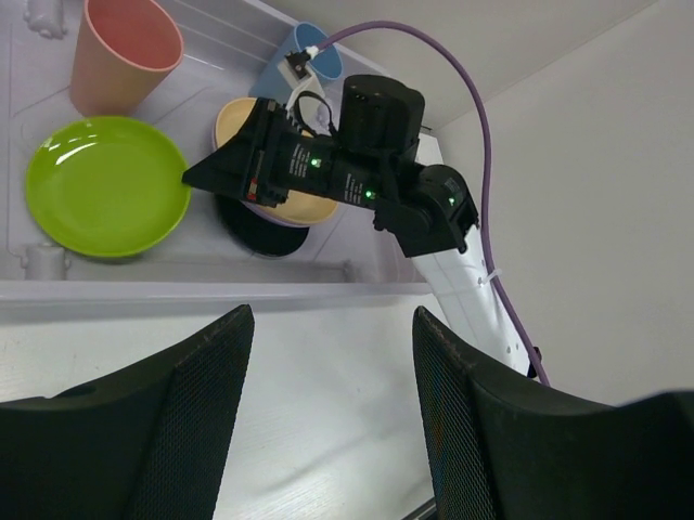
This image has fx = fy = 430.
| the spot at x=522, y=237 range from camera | 90.2 cm. |
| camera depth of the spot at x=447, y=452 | 9.2 cm. |
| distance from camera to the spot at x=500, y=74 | 86.2 cm. |
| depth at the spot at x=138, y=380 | 8.1 cm. |
